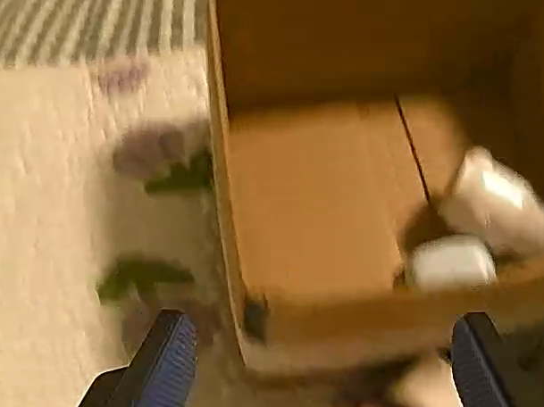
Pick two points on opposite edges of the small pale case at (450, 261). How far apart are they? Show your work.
Physical size ≈ 4.7 cm
Edges: (405, 267), (492, 257)
Size in the image = √((492 - 405)² + (267 - 257)²) = 88 px
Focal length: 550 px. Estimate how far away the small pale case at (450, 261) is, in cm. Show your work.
Distance = focal length · physical size / size in the image = 550 · 4.7 / 88 = 29.4 cm
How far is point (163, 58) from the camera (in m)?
0.380
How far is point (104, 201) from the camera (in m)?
0.308
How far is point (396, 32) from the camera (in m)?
0.321
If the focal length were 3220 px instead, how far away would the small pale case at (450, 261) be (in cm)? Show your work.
Distance = focal length · physical size / size in the image = 3220 · 4.7 / 88 = 172.0 cm
